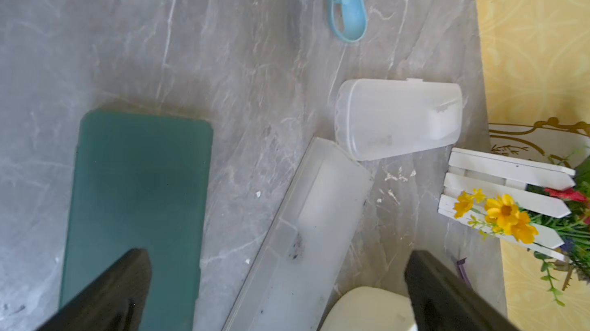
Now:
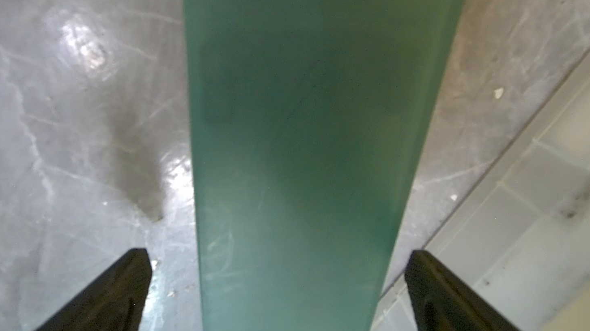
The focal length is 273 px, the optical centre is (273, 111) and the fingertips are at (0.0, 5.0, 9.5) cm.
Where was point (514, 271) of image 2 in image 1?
[276, 299]
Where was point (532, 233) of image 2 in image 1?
[278, 270]
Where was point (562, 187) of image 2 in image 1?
[287, 240]
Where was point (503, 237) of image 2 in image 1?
[267, 278]
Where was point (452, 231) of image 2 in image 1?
[247, 285]
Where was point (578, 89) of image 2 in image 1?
[293, 189]
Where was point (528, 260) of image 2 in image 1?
[282, 290]
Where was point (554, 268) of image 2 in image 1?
[299, 294]
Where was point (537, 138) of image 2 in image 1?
[280, 216]
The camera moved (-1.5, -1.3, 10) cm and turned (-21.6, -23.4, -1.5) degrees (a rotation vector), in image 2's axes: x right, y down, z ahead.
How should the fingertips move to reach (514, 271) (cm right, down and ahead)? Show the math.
Same point in image 1: (276, 299)
Lens distortion: small
With the camera's turn undone = (276, 299) rotated by (21.6, 23.4, 1.5) degrees = (382, 183)
Disparity in x = 382 - 514 = -132 px
Pixels from centre = 382 - 273 = 109 px
Depth = (focal length * move right - pixels from centre * move ahead) / disparity = (273 * (-1.5) - 109 * 10) / (-132) = (-409.5 - 1090) / (-132) = -1499.5 / (-132) = 11.4 cm
Right of the camera ≈ 10.1 cm
Down from the camera ≈ 6.3 cm
From the fingertips = (right, down, depth) - fingertips = (10.1, 6.3, 11.4) - (0.0, 5.0, 9.5) = (10.1, 1.3, 1.9) cm
Is that point where the fingertips would close? no
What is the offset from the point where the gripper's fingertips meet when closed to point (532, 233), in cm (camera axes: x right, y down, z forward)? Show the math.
Same point in image 1: (278, 270)
Lens distortion: small
With the camera's turn undone = (278, 270) rotated by (21.6, 23.4, 1.5) degrees = (387, 160)
Disparity in x = 387 - 532 = -145 px
Pixels from centre = 387 - 273 = 114 px
Depth = (focal length * move right - pixels from centre * move ahead) / disparity = (273 * (-1.5) - 114 * 10) / (-145) = (-409.5 - 1140) / (-145) = -1549.5 / (-145) = 10.7 cm
Right of the camera ≈ 10.2 cm
Down from the camera ≈ 4.5 cm
From the fingertips = (right, down, depth) - fingertips = (10.2, 4.5, 10.7) - (0.0, 5.0, 9.5) = (10.2, -0.5, 1.2) cm
Is that point where the fingertips would close? no
